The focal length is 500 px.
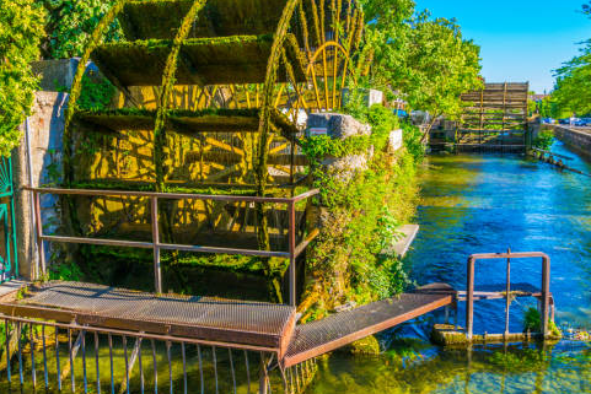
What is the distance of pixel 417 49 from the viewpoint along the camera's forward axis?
2084 centimetres

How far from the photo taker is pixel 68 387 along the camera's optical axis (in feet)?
15.4

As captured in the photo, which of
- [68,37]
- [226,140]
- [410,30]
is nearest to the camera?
[68,37]

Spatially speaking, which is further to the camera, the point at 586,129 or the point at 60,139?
the point at 586,129

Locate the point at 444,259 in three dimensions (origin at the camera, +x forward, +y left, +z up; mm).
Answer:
(8581, -2551, -1074)

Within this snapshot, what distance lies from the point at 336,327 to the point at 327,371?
1.86 feet

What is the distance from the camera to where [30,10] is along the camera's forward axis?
14.3 ft

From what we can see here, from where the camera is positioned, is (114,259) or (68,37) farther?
(68,37)

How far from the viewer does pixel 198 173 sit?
367 inches

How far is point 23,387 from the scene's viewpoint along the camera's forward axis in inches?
183

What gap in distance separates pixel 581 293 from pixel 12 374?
707 cm

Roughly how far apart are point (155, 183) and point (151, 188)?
11 centimetres

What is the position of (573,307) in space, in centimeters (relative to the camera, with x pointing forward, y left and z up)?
(654, -363, -144)

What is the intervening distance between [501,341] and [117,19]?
278 inches

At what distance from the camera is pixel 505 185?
1725 cm

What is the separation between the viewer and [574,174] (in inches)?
786

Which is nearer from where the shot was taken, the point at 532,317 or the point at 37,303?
the point at 37,303

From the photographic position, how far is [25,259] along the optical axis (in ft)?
17.8

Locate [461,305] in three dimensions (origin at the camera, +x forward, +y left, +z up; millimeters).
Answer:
(6718, -2226, -1450)

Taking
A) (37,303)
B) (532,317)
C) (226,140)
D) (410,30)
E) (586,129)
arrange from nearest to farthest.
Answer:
(37,303)
(532,317)
(226,140)
(410,30)
(586,129)

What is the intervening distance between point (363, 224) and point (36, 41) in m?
3.71

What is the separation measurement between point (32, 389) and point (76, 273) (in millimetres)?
1613

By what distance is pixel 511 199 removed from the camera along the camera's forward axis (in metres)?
14.6
